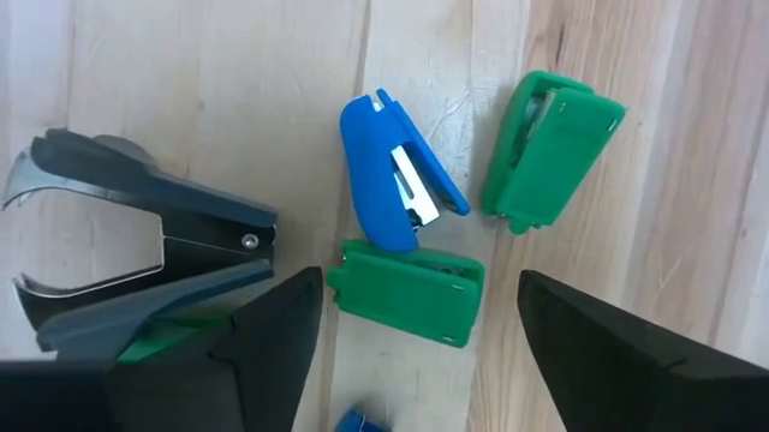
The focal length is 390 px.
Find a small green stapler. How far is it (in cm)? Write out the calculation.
Pixel: (409, 292)
Endpoints: (341, 264), (478, 308)
Apparent size = sqrt((478 - 341)**2 + (308 - 264)**2) = 144 px
Real size ~ 3.5 cm
Depth = focal length * real size / apparent size = 390 * 3.5 / 144 = 9.5 cm
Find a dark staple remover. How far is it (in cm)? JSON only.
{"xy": [204, 231], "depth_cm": 9.4}
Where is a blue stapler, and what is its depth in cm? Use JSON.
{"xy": [397, 174], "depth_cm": 9.7}
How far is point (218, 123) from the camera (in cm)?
10.5
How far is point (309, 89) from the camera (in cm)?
10.6
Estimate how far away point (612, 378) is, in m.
0.068
